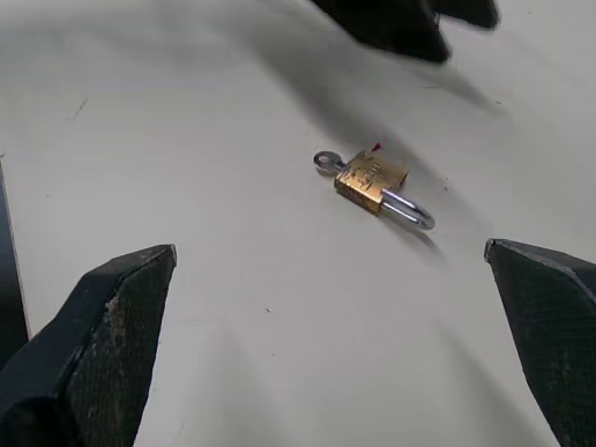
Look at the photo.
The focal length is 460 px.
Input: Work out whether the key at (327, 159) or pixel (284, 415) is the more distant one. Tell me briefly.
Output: The key at (327, 159), it's more distant.
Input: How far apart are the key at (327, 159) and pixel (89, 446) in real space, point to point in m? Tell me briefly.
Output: Roughly 0.162m in a straight line.
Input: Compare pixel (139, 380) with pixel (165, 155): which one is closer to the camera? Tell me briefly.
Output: I'd say pixel (139, 380).
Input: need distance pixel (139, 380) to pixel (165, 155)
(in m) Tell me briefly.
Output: That's roughly 0.144m.
